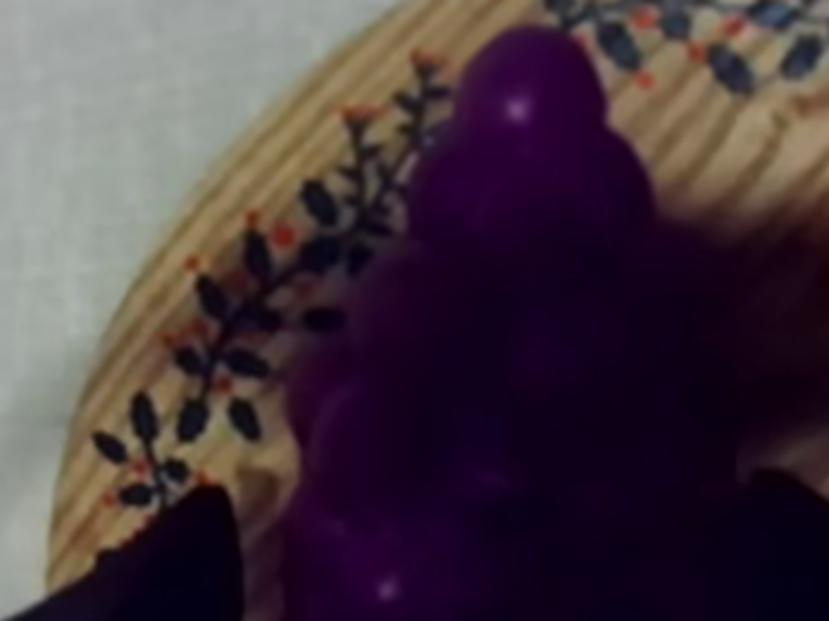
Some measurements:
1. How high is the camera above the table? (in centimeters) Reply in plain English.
The camera is 14.9 cm above the table.
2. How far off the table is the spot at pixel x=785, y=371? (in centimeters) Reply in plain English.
Measured up from the table, the spot at pixel x=785, y=371 is at 0.0 cm.
